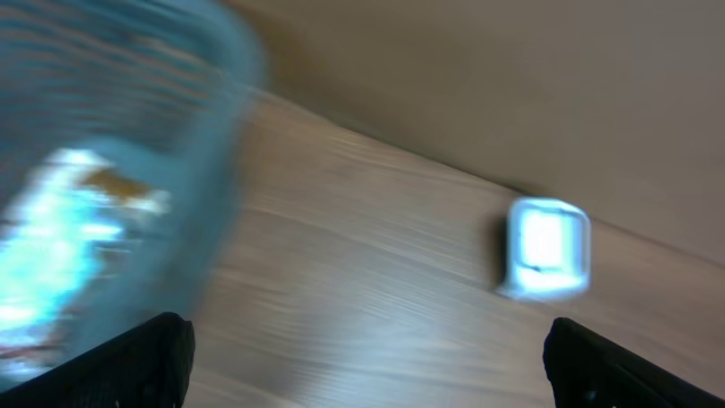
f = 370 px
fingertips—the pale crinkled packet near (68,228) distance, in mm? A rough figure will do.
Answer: 443 mm
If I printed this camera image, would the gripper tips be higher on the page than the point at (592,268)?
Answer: no
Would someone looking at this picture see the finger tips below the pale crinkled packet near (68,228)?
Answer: yes
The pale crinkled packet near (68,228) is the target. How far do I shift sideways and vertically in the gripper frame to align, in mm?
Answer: left by 324 mm, then down by 126 mm
